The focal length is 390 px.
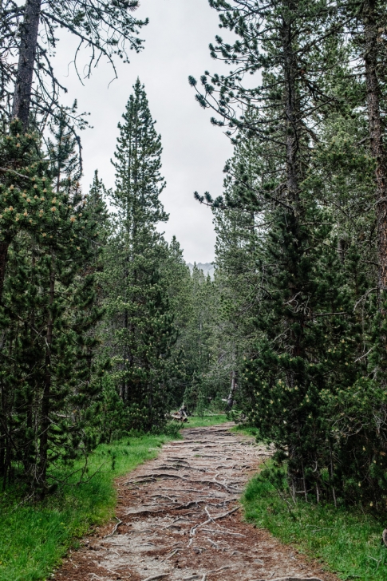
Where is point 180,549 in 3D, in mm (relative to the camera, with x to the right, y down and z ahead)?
(-192, 3886, 5816)

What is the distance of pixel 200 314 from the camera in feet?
147

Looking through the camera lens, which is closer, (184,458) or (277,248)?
(277,248)

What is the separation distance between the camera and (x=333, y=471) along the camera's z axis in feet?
22.0

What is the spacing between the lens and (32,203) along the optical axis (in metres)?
5.70

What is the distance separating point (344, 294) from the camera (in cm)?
741

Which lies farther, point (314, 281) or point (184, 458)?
point (184, 458)

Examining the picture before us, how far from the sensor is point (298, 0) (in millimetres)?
7836

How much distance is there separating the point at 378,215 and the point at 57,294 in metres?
5.91

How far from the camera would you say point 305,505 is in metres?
6.81

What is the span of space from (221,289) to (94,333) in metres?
13.0

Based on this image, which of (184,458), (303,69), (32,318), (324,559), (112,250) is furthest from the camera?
(112,250)

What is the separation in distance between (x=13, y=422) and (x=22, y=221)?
3507mm

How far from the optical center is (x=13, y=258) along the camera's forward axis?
713 cm

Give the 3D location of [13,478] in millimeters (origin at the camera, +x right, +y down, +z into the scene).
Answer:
(-3348, 3504, 7227)

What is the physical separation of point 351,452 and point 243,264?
14790 mm

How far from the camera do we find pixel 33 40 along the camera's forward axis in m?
8.02

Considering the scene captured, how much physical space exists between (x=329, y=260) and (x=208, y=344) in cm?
3475

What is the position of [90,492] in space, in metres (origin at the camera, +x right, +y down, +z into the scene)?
(-2.05, 4.02, 7.73)

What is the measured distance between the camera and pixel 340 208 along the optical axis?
737cm

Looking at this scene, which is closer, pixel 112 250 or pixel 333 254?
pixel 333 254

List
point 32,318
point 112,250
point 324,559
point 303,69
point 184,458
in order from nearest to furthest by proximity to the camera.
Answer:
point 324,559
point 32,318
point 303,69
point 184,458
point 112,250

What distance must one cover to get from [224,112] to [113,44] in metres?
2.96
